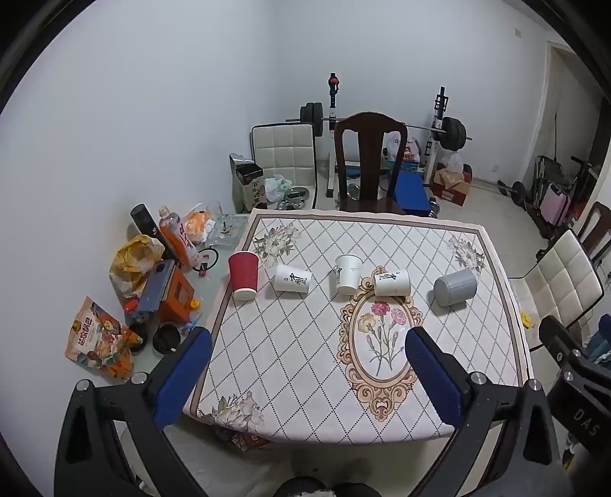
the floral diamond-pattern cloth at (306, 363) z distance from camera = 49.1 cm
the dark wooden chair at (369, 160) distance from the grey cup at (455, 287) = 97.6 cm
range to the red ribbed cup at (244, 276) = 58.5 cm
